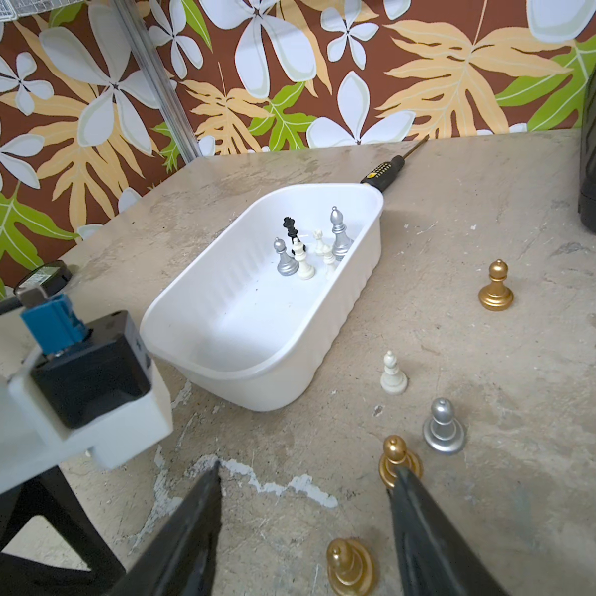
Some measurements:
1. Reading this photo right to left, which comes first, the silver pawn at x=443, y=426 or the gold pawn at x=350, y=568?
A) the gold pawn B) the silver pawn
B)
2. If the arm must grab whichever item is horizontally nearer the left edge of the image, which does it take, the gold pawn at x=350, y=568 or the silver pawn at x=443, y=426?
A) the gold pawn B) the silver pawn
A)
